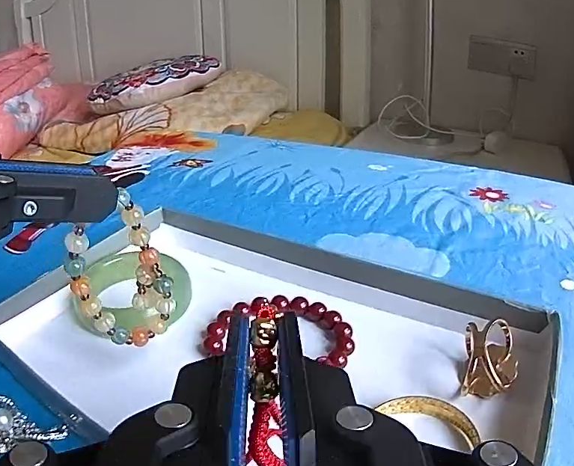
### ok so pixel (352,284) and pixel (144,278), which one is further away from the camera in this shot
Pixel (352,284)

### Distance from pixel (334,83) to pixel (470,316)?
42.0 inches

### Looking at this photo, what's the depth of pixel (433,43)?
41.9 inches

